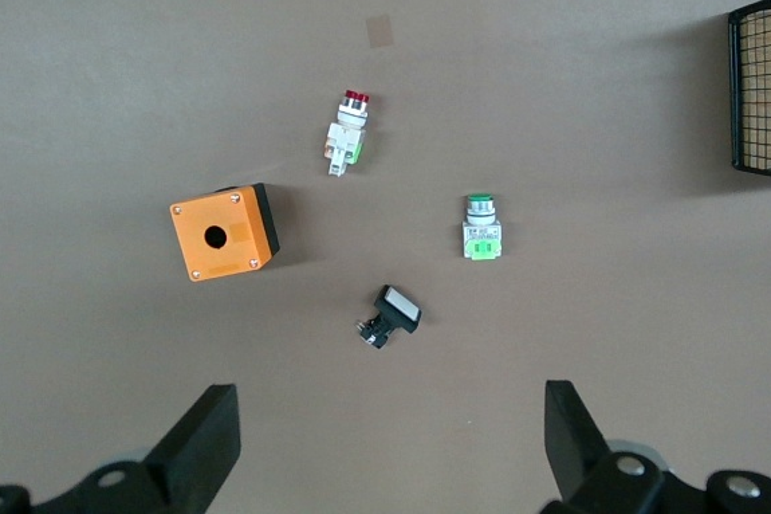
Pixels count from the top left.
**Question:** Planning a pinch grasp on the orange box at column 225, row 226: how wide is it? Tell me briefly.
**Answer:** 9.0 cm, roughly.

